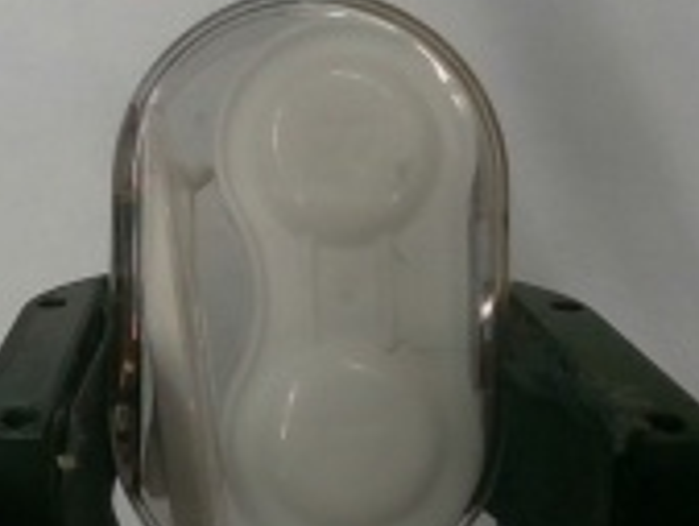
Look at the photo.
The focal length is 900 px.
Distance between the surface at [568, 163] and the surface at [394, 325] please
Round it.
=> The surface at [568, 163] and the surface at [394, 325] sit about 5 inches from each other.
What's the depth of the surface at [448, 113] in this frame? Round it.
=> The surface at [448, 113] has a depth from the camera of 3 inches.
Which is nearer to us in this shot, the surface at [394, 325] or the surface at [593, 118]?
=> Between the surface at [394, 325] and the surface at [593, 118], the one that comes first in depth is the surface at [394, 325].
Taking 1 inch as the threshold, is the surface at [221, 151] beyond it from the camera?
=> yes
Not the pixel distance, the real one: how far is the surface at [680, 490] from the surface at [221, 151]? Round it.
=> The surface at [680, 490] and the surface at [221, 151] sit about 2 inches from each other.
Need depth of the surface at [680, 490] from the camera. Round it.
=> The range from the camera to the surface at [680, 490] is 3 inches.
So how far away from us is the surface at [254, 354] in this picture? Round it.
=> The depth at the surface at [254, 354] is 3 inches.
How far from the surface at [254, 354] is the surface at [448, 113]? Round it.
=> The direct distance between the surface at [448, 113] and the surface at [254, 354] works out to 1 inch.
